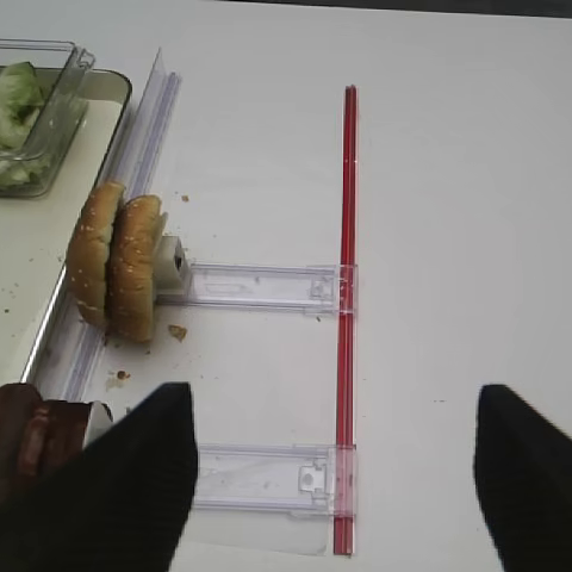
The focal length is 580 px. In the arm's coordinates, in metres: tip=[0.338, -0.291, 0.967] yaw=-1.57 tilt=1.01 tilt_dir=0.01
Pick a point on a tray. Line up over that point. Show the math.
Tray: at (8, 241)
Spot straight below the gripper: below the image
Offset right in the image ≈ -0.235 m
Offset up in the image ≈ 0.219 m
Image right, in the arm's axes = (cos(yaw), sin(yaw)) = (cos(-1.57), sin(-1.57)) = (0.001, -1.000)
Image up, in the arm's axes = (-sin(yaw), cos(yaw)) = (1.000, 0.001)
Move = offset right × image right + offset up × image up = -0.235 × (0.001, -1.000) + 0.219 × (1.000, 0.001) = (0.219, 0.235) m
Goal = tip + move = (0.338, -0.291) + (0.219, 0.235) = (0.557, -0.056) m
Distance to move = √(0.219² + 0.235²) = 0.321 m
Lined up before moving (within 0.02 m)? 0.321 ≥ 0.02, so no
